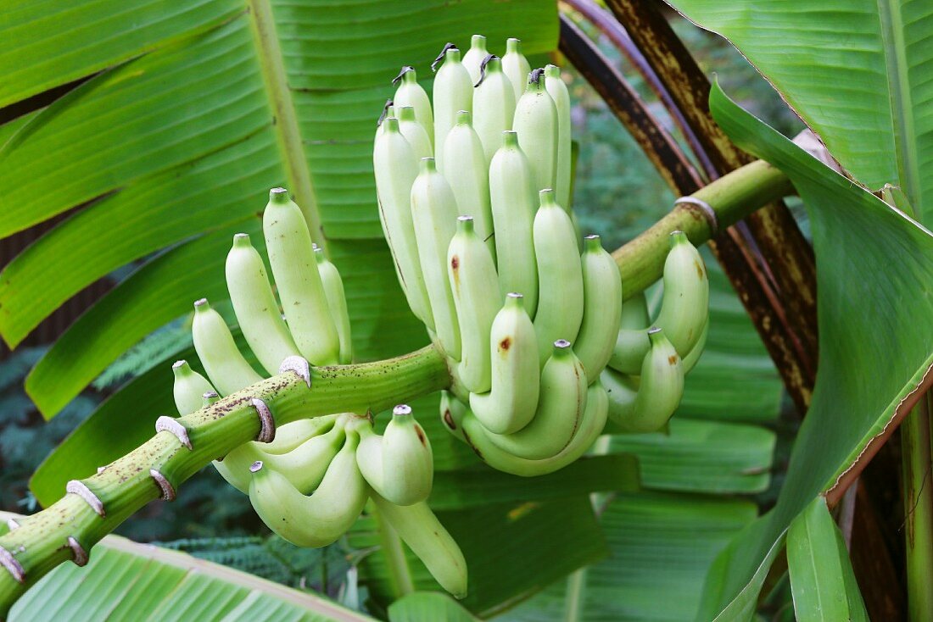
the bunch of green bananas at (x=325, y=446) max extent (inches) = 9.9
depth to the bunch of green bananas at (x=325, y=446) (inches) = 27.9
the unripe banana at (x=399, y=213) depth estimate (inches) = 28.3
approx. length of the unripe banana at (x=399, y=213) (inches) = 5.2
